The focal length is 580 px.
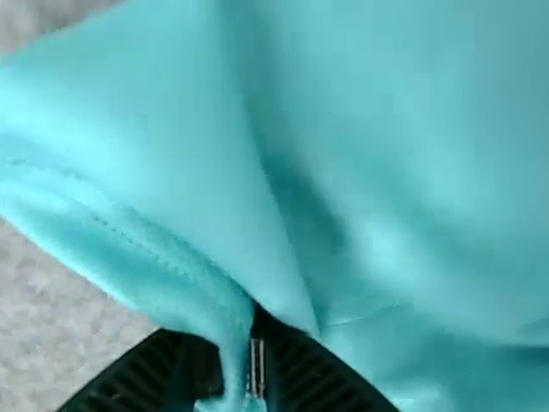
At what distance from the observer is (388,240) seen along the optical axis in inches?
5.64

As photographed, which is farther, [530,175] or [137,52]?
[530,175]

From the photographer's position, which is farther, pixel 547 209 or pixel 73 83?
pixel 547 209

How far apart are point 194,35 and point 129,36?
0.013 meters

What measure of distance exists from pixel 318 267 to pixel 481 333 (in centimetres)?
5.0

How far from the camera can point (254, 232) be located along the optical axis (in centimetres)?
12.4

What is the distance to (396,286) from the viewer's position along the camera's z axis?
150 mm

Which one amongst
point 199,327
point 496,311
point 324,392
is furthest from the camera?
point 496,311

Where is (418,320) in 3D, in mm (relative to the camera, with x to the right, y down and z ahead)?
(38, 31, 156)

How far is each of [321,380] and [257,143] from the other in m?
0.053

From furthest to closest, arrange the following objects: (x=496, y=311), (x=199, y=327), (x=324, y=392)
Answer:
(x=496, y=311), (x=199, y=327), (x=324, y=392)

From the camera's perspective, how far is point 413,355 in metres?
0.159

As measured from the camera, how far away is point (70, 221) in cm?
12.0

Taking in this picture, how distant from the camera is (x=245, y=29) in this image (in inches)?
4.61

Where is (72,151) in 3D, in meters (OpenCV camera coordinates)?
(-0.040, -0.011, 0.113)

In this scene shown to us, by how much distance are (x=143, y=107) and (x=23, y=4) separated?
0.122 feet

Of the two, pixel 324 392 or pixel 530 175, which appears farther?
pixel 530 175

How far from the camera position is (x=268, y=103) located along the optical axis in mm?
126

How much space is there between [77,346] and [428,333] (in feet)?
0.330

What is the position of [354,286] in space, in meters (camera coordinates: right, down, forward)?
(0.021, 0.021, 0.150)

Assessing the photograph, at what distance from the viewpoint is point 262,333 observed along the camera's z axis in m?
0.122

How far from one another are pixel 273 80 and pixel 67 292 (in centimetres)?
8.4

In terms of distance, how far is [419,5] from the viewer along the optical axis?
0.387 feet
